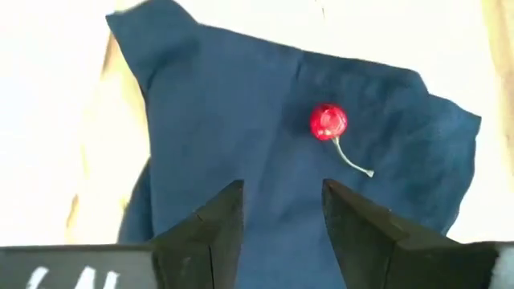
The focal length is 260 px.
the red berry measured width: 0.8 in
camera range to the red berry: 6.0 in
